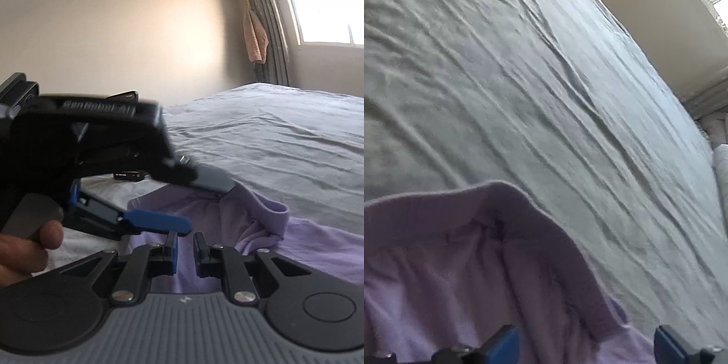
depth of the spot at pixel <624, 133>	54.4 centimetres.
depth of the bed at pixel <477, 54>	32.4 centimetres.
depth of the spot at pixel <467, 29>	33.5 centimetres.
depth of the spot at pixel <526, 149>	30.1 centimetres.
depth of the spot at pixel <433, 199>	15.6 centimetres.
